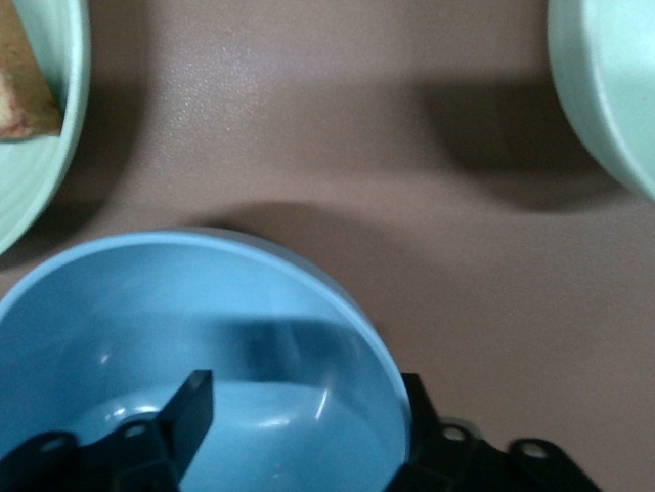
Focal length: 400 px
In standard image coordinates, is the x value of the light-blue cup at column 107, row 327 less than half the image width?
Yes.
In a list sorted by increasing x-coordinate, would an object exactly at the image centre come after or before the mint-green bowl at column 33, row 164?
After.
